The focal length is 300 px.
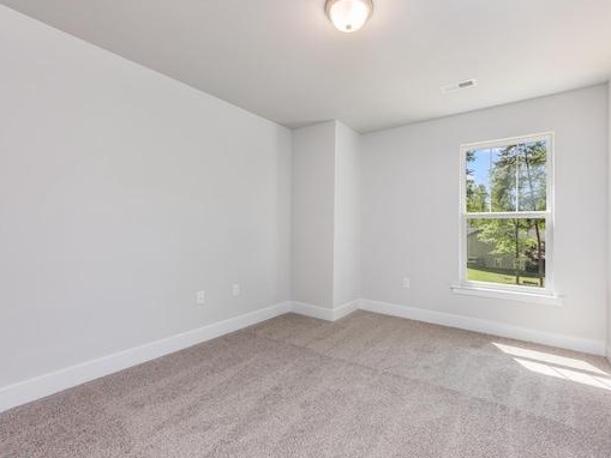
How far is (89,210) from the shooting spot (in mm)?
2410

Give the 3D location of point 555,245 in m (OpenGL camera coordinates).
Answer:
(2.51, -0.16, -2.75)

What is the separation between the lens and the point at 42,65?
222cm

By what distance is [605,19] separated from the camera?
1.73m

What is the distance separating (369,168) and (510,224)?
74.9 inches

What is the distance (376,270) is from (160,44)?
3317 mm

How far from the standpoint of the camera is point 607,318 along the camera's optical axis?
2.45m

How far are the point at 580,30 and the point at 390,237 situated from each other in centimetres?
264

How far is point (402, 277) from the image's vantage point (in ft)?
12.5

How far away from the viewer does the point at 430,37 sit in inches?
80.3

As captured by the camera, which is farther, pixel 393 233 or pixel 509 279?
pixel 393 233

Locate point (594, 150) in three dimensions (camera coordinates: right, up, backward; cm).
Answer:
(273, 74, -255)

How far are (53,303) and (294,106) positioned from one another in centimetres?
273

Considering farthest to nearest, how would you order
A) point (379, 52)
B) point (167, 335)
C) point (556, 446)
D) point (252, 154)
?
point (252, 154), point (167, 335), point (379, 52), point (556, 446)

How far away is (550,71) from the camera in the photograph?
2336 mm

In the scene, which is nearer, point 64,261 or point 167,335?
point 64,261

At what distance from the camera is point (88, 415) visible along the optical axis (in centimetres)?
196

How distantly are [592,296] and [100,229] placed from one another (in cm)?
432

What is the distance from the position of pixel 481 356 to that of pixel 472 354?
82mm

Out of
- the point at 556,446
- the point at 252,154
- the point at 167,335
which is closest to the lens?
the point at 556,446

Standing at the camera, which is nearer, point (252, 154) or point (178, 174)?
point (178, 174)

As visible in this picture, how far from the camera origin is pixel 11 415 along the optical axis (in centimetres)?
198

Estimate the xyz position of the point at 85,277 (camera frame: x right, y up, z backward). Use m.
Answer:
(-1.60, -0.36, -2.39)
